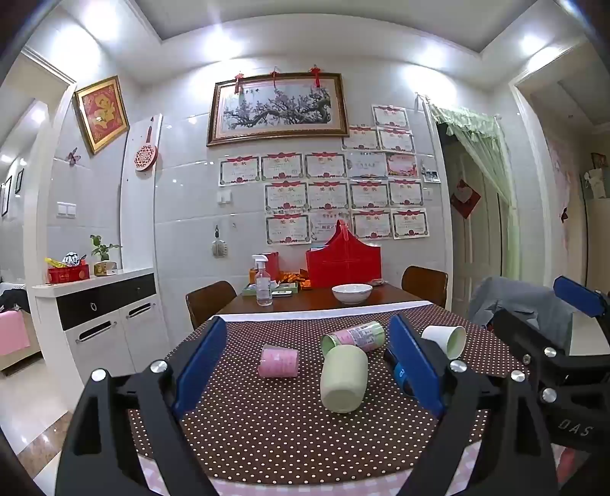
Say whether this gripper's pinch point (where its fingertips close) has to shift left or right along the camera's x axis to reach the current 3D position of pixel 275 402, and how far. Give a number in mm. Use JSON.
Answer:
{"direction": "left", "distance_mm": 51}

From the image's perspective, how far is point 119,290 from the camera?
1016mm

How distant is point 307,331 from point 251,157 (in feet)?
4.02

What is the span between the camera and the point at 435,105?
4.768ft

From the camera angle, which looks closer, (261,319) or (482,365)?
(482,365)

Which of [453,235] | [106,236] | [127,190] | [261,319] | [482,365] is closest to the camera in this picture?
[482,365]

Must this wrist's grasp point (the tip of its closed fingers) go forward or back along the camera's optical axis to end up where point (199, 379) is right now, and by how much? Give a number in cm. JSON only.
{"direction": "back", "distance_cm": 4.9}

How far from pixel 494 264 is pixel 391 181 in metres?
1.48

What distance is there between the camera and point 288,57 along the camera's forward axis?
54.93 inches

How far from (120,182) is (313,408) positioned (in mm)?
1996

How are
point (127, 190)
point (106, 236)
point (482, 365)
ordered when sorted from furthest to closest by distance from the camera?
1. point (127, 190)
2. point (106, 236)
3. point (482, 365)

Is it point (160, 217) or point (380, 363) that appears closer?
point (380, 363)

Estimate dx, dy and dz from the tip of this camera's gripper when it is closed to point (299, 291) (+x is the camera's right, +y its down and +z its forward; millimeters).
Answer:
(-40, 153, 1109)

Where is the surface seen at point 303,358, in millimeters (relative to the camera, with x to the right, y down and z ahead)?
(-7, 230, 496)

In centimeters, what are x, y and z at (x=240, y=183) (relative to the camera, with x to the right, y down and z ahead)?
(-43.2, -47.2, 144.3)

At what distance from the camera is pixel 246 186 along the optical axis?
4.744ft

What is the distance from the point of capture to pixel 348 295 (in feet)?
2.95

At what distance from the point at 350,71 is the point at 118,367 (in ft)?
8.38

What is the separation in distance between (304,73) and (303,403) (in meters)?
1.94

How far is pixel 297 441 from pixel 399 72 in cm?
232.1

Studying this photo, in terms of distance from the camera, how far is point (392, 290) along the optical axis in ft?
3.59

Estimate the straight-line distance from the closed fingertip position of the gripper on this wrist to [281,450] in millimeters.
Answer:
238

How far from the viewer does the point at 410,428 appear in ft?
0.77

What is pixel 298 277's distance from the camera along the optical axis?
4.513 feet

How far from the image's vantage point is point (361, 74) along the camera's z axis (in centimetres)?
143.1

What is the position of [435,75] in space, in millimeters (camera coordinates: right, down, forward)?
(1213, -1691, 1462)

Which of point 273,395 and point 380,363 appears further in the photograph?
point 380,363
